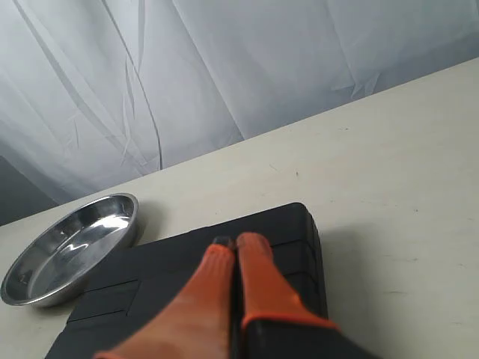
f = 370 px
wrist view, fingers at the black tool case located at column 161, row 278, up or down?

down

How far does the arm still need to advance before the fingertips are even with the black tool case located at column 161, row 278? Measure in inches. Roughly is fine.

~9 inches

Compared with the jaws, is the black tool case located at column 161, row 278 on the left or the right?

left

